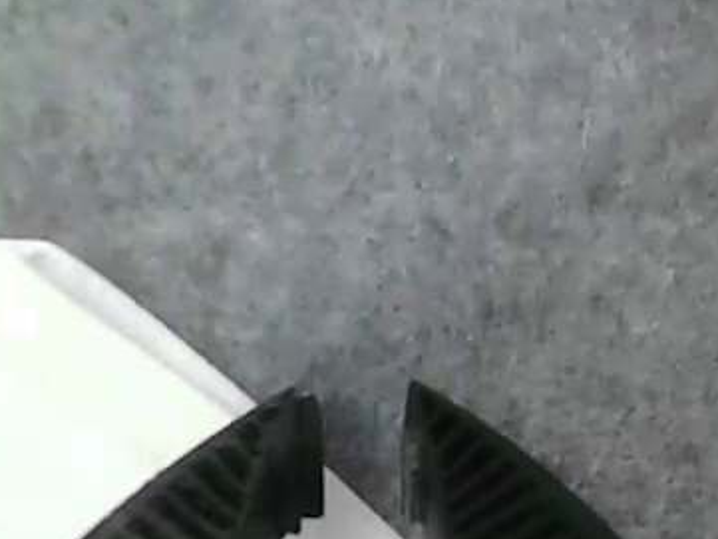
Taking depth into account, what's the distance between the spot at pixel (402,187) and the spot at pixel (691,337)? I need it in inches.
About 1.9 in
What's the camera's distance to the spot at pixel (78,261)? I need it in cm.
About 12.3 cm
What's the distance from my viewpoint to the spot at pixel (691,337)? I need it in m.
About 0.135 m
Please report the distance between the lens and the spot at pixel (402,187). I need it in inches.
About 5.0 in
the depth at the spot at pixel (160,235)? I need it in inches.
About 4.9 in
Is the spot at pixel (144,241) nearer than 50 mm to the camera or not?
No
